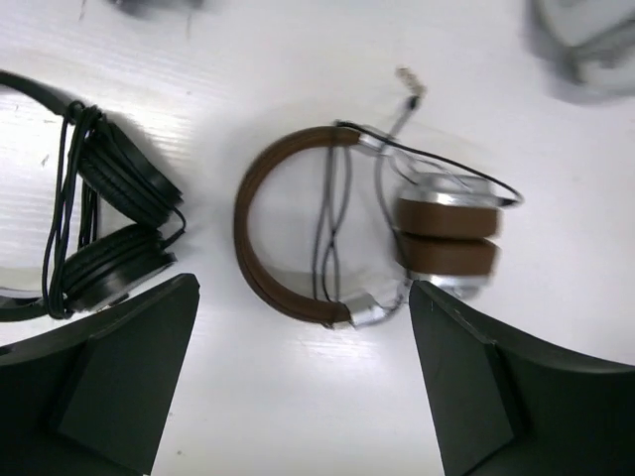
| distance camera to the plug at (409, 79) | 318 mm |
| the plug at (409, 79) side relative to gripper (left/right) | right |
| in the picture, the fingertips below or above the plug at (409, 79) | below |
